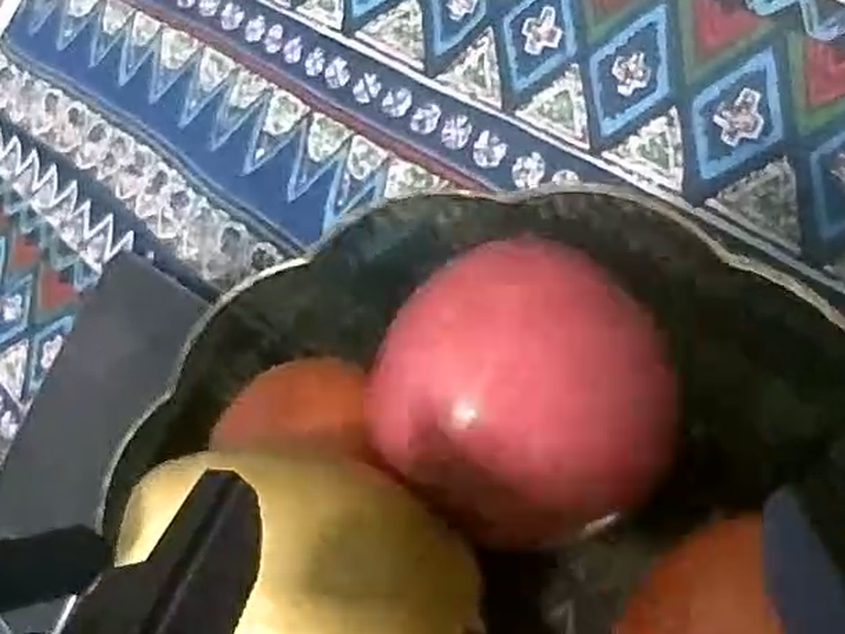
In reality, the red apple located at x=522, y=399 is 2.8 in wide.
The red apple located at x=522, y=399 lies at roughly 7.0 in from the camera.
From where the picture was taken, the yellow apple located at x=368, y=591 is about 6.2 in away.
